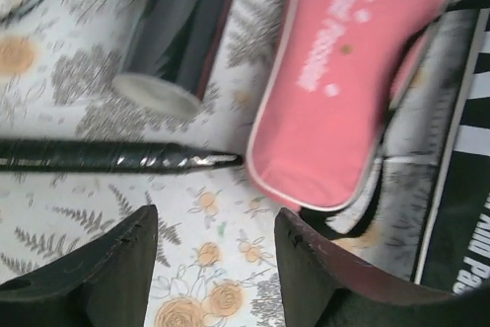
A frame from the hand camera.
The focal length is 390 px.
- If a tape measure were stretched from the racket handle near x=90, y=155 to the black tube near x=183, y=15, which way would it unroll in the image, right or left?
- Right.
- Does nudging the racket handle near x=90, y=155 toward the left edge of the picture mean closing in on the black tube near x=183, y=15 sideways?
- No.
